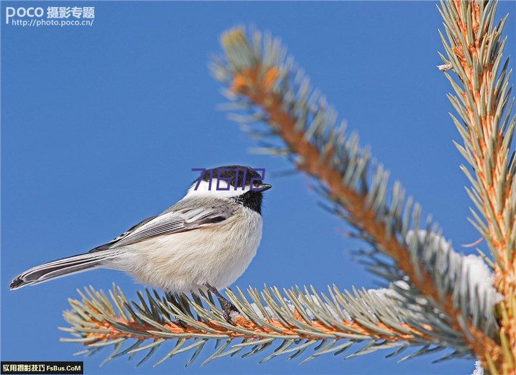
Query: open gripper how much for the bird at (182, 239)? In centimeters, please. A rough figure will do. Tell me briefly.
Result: About 5 cm across.
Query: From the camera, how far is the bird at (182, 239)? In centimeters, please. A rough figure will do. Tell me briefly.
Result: 34 cm from the camera.
